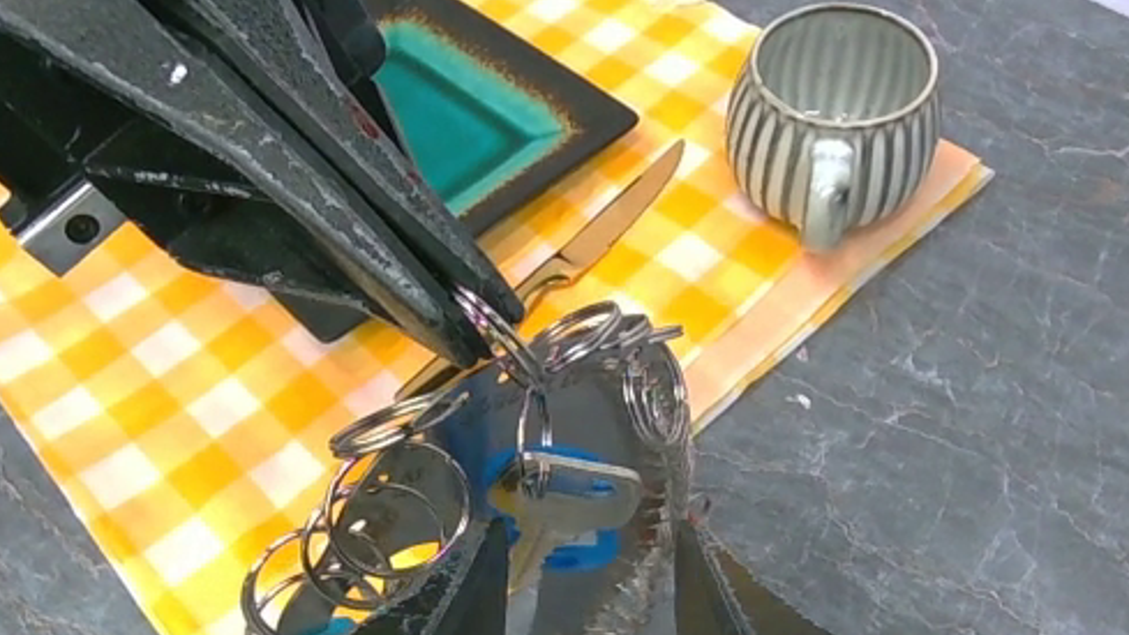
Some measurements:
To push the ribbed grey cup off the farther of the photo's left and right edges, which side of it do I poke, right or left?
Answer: Right.
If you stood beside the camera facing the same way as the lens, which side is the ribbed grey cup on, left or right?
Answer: Right.
